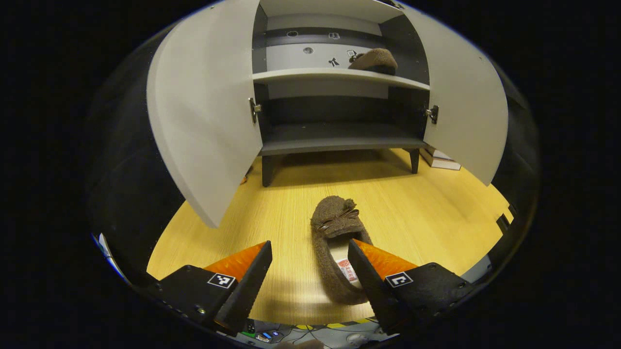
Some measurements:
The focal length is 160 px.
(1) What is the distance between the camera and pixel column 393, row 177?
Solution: About 40cm
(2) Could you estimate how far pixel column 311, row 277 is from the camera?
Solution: About 19cm
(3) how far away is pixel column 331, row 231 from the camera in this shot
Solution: About 20cm
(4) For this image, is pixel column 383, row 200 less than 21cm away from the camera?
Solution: No
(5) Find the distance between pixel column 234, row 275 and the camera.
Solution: About 8cm
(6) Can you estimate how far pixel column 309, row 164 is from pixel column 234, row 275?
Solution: About 43cm
